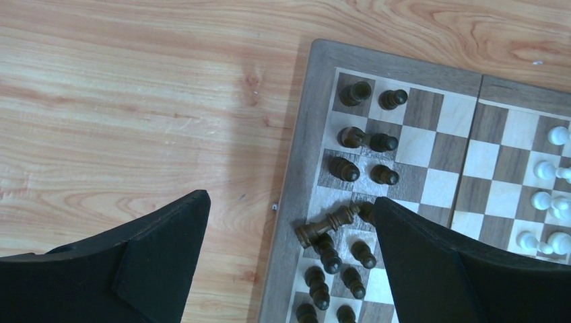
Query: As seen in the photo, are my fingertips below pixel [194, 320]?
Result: no
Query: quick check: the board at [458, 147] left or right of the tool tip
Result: right
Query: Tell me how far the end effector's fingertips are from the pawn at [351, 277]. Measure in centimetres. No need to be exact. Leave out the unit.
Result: 12
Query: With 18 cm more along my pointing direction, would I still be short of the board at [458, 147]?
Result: no
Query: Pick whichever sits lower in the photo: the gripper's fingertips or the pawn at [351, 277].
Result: the pawn at [351, 277]
